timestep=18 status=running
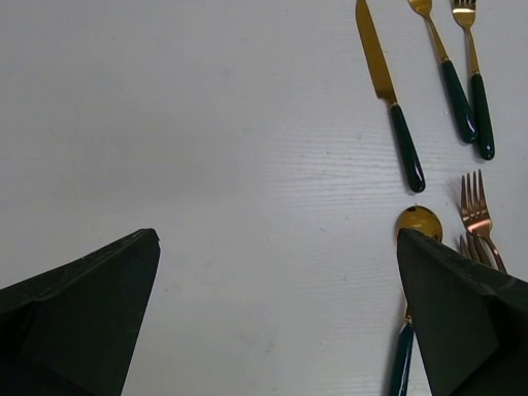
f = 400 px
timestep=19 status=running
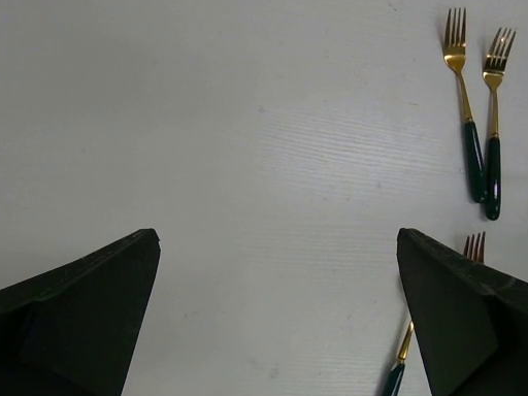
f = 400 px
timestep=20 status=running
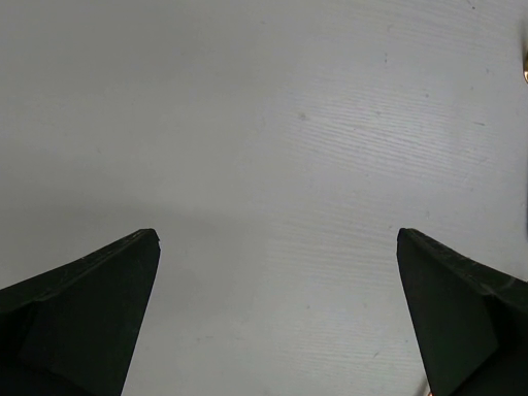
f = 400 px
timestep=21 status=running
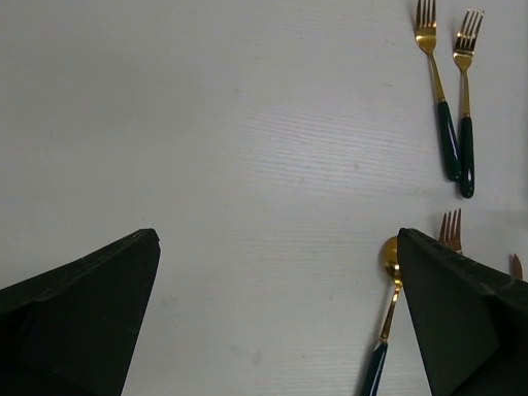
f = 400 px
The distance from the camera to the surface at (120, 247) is 12.6 centimetres.
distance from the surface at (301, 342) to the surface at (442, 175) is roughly 21.5 centimetres
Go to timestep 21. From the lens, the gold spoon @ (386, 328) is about 37.6 centimetres away.
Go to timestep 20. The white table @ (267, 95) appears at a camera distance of 30.9 centimetres.
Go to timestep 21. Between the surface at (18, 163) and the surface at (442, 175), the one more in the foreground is the surface at (18, 163).
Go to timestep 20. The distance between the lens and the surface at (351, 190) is 32.2 centimetres.
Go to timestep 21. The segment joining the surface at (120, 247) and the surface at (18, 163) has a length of 25.3 centimetres.
